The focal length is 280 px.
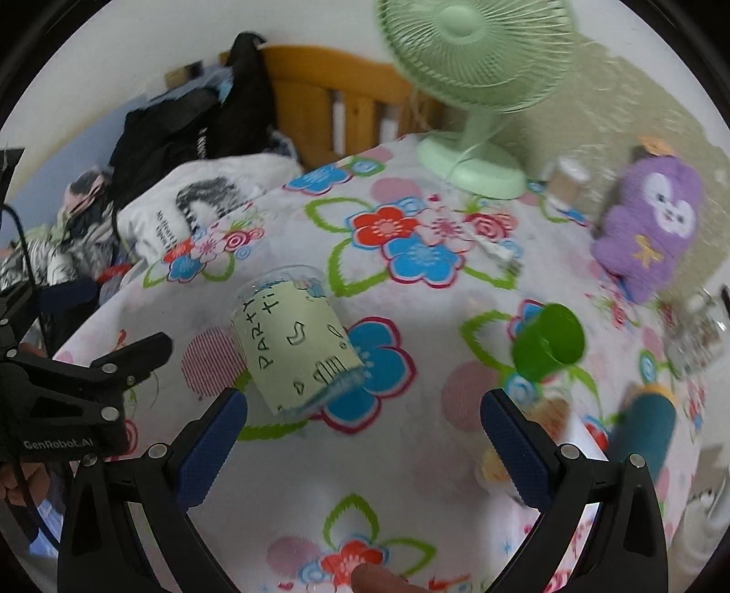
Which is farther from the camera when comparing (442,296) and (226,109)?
(226,109)

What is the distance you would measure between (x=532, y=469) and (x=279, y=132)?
0.98 meters

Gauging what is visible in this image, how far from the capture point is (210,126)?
0.57 metres

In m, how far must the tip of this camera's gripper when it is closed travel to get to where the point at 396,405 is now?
0.07

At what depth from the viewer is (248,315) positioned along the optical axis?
0.14m

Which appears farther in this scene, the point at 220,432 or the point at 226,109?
the point at 226,109

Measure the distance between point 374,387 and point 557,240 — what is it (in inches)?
11.97

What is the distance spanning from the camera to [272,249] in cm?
25.5

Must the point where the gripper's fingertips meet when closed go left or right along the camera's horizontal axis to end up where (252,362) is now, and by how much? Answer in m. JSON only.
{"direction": "left", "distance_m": 0.062}

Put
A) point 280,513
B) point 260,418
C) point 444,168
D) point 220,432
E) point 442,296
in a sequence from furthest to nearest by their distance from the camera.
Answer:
1. point 444,168
2. point 442,296
3. point 260,418
4. point 280,513
5. point 220,432

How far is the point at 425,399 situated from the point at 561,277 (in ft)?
0.72

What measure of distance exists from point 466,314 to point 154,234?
458mm

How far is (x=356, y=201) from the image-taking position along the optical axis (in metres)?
0.30

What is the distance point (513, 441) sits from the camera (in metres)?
0.08

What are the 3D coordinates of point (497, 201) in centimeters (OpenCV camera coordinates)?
(17.9, -14.5, 32.3)

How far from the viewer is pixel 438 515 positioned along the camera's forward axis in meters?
0.15

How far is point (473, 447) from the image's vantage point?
0.562 ft

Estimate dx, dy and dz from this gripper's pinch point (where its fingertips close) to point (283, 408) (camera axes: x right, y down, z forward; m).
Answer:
(-0.041, 0.012, 0.003)

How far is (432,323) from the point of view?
22.2 cm

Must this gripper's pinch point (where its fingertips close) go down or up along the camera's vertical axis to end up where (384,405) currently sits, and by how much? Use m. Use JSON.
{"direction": "down", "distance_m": 0.029}

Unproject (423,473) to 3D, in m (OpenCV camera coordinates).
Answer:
(0.040, 0.108, 0.162)

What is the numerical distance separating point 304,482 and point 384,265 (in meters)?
0.19

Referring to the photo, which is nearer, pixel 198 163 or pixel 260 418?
pixel 260 418

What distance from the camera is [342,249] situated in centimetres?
25.8

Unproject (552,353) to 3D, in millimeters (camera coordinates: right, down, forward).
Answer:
(159, 36, 196)

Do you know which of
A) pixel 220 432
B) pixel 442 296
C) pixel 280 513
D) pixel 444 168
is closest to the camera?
pixel 220 432

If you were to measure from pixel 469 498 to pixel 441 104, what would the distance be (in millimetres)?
566
